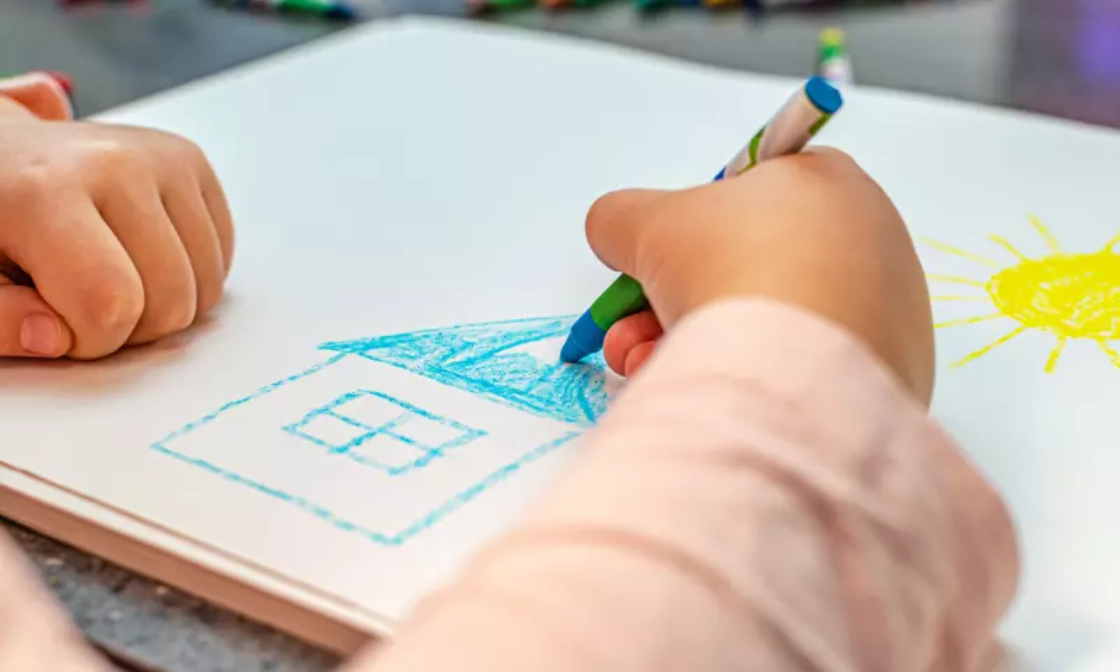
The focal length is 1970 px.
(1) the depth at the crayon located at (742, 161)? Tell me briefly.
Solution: The depth of the crayon located at (742, 161) is 0.410 m.
